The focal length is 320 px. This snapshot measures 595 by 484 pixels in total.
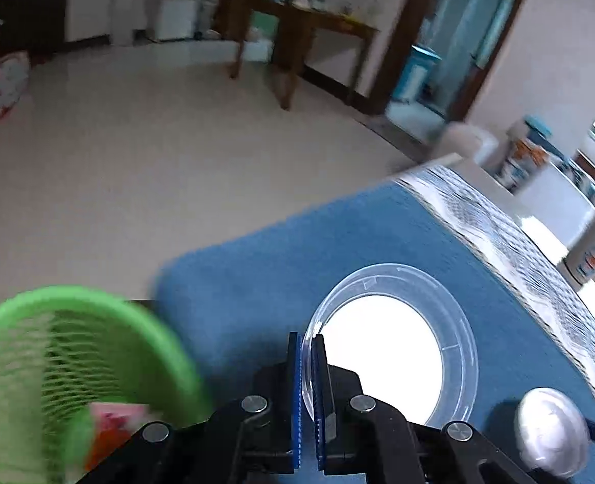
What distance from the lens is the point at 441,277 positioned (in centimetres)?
31.1

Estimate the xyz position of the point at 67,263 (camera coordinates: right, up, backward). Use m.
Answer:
(-0.847, -0.065, -0.930)

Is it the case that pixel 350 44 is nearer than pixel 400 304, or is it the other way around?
pixel 400 304

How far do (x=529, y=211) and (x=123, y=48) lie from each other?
419.7 centimetres

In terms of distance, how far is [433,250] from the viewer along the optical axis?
33.9cm

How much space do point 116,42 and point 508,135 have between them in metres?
4.392

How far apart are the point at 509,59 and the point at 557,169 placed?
3.194 ft

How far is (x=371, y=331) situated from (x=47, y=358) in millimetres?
327

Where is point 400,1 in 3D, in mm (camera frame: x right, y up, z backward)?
(800, 1931, -1854)

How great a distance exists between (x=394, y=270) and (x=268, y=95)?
250.1 centimetres

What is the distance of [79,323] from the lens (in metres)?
0.238

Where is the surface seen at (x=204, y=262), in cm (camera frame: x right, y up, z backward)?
(-7.5, -1.6, -24.4)

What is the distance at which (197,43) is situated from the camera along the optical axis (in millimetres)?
3280

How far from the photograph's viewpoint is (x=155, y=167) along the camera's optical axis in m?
1.411

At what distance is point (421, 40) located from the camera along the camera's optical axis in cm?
324.3

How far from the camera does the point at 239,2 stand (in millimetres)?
3266

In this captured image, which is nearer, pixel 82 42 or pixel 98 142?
pixel 98 142

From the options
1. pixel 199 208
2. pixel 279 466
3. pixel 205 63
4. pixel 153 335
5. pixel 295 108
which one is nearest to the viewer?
pixel 279 466

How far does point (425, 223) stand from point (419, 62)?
10.687ft

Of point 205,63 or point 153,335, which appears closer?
point 153,335

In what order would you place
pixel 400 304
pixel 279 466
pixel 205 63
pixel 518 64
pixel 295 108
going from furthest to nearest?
pixel 205 63 → pixel 295 108 → pixel 518 64 → pixel 400 304 → pixel 279 466

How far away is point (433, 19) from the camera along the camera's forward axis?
3062mm

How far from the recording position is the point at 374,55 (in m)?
2.258
